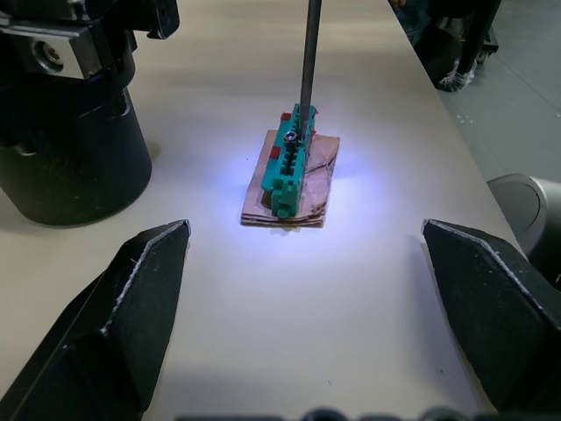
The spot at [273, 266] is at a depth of 4.0 inches.
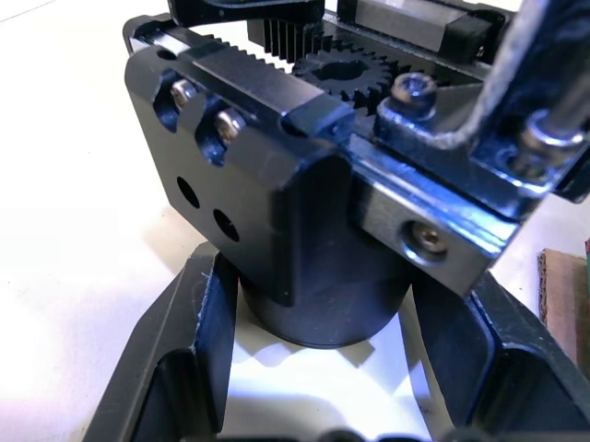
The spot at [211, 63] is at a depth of 2.3 inches.
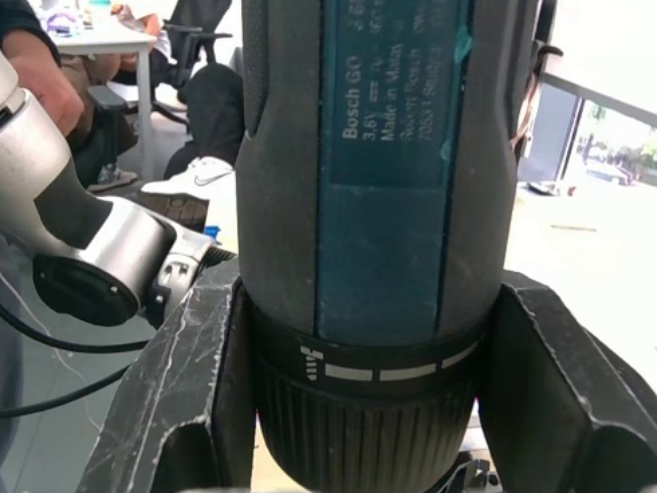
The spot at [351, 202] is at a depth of 2.4 inches.
